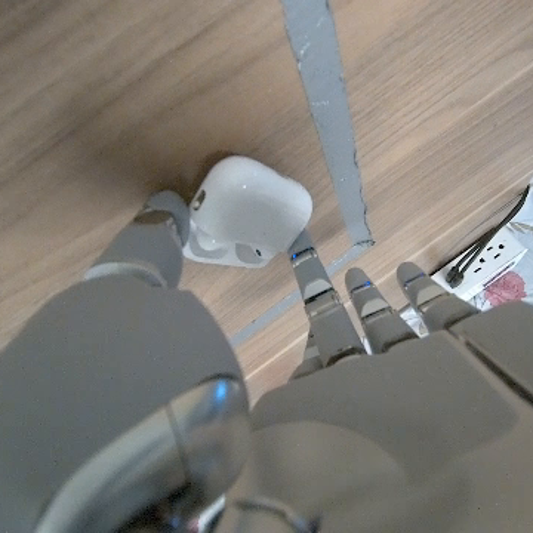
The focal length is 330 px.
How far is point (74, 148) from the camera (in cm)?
10.8
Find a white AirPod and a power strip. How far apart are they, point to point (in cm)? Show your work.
White AirPod: pixel (249, 208), depth ≈ 12.8 cm
Power strip: pixel (504, 252), depth ≈ 43.0 cm
Gap in the image plane ≈ 28.3 cm
Depth gap = 43.0 - 12.8 = 30.2 cm
Distance = √(gap in the image plane² + depth gap²) = √(28.3² + 30.2²) = 41.4 cm
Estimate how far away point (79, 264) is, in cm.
14.1
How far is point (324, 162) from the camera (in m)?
0.174
